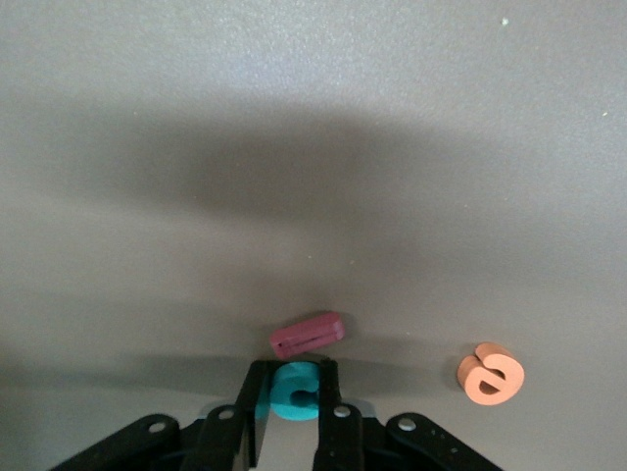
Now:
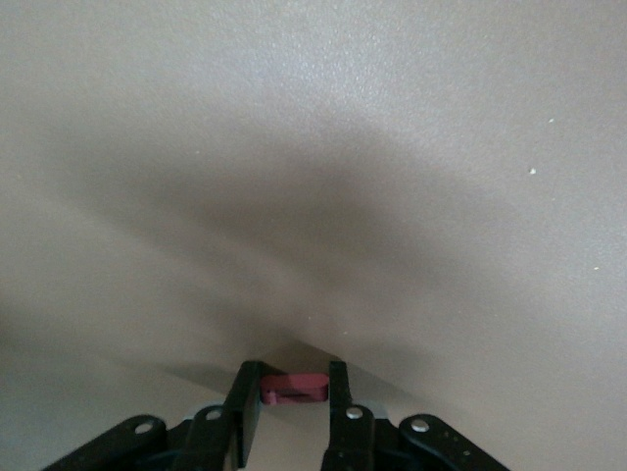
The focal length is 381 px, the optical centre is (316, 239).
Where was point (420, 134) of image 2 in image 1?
[366, 18]
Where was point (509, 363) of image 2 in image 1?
[534, 245]
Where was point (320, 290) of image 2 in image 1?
[312, 224]
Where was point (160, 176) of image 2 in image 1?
[107, 151]
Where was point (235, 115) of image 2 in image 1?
[161, 59]
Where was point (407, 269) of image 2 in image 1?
[396, 174]
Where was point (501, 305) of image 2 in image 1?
[508, 185]
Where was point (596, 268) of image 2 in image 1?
[604, 113]
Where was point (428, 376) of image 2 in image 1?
[452, 282]
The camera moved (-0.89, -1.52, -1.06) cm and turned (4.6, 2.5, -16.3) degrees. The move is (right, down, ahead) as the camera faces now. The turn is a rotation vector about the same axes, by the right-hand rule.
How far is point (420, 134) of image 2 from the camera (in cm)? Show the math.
In image 1: (366, 18)
Lens distortion: small
Corrected for the turn = (366, 18) rotated by (-4.6, -2.5, 16.3) degrees = (401, 77)
Parallax in y = 77 - 134 = -57 px
Pixels from centre = 77 - 239 = -162 px
Depth = (focal length * move down - pixels from centre * move ahead) / parallax = (381 * (-1.52) - (-162) * (-1.06)) / (-57) = (-579.12 - 171.72) / (-57) = -750.84 / (-57) = 13.2 cm
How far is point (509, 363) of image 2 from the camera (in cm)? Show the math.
In image 1: (534, 245)
Lens distortion: small
Corrected for the turn = (534, 245) rotated by (-4.6, -2.5, 16.3) degrees = (500, 333)
Parallax in y = 333 - 363 = -30 px
Pixels from centre = 333 - 239 = 94 px
Depth = (focal length * move down - pixels from centre * move ahead) / parallax = (381 * (-1.52) - 94 * (-1.06)) / (-30) = (-579.12 - (-99.64)) / (-30) = -479.48 / (-30) = 16.0 cm
